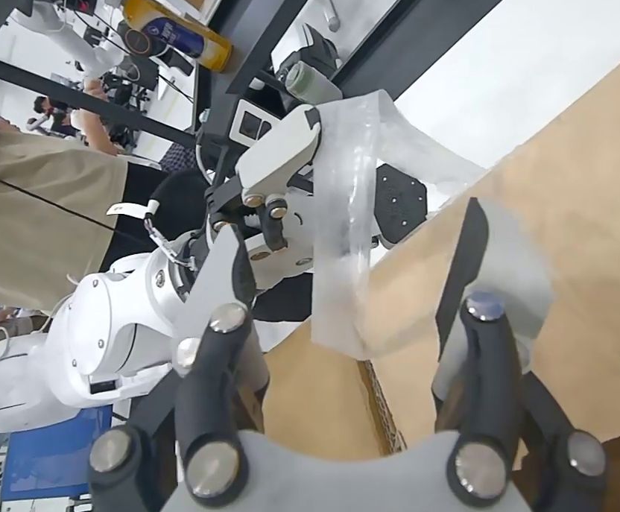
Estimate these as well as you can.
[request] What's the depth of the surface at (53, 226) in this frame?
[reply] 621 millimeters.
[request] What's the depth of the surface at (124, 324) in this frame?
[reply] 270 millimeters.
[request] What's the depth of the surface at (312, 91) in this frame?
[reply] 863 millimeters.
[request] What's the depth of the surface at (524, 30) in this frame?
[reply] 316 millimeters.
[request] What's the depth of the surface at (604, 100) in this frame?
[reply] 125 millimeters.
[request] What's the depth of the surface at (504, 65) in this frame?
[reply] 331 millimeters.
